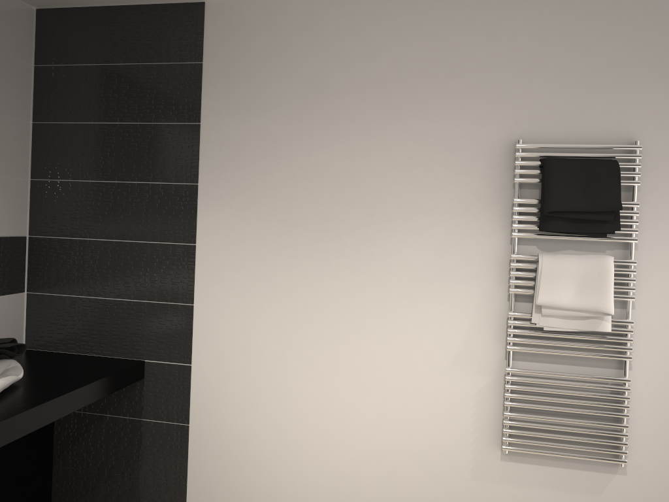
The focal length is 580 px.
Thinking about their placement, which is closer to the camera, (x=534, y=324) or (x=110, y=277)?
(x=534, y=324)

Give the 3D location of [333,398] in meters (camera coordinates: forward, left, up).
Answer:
(2.55, 0.00, -0.73)

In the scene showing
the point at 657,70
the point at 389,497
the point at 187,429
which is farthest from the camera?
the point at 187,429

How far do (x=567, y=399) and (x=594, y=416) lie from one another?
14 centimetres

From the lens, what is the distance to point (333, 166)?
255 centimetres

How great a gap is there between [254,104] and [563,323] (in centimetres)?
161

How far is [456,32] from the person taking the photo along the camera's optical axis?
2.44 meters

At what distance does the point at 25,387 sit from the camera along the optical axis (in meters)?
2.24

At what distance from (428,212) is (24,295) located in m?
2.01

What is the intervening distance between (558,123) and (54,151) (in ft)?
7.64

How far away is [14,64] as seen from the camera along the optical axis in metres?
2.73

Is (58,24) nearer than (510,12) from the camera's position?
No

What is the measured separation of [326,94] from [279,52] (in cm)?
30

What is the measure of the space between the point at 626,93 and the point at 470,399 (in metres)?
1.39

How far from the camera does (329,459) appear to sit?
101 inches

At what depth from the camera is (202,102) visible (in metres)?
2.67

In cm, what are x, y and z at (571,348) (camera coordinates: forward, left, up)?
(235, -96, -47)

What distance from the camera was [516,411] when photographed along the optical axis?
2396 millimetres

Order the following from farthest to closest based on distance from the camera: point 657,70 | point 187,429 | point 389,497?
point 187,429 > point 389,497 > point 657,70

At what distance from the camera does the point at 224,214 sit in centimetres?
265

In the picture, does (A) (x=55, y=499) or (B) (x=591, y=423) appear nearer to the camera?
(B) (x=591, y=423)

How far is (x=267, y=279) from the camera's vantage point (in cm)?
261

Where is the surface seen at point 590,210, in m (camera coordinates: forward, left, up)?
(2.21, -0.98, 0.08)
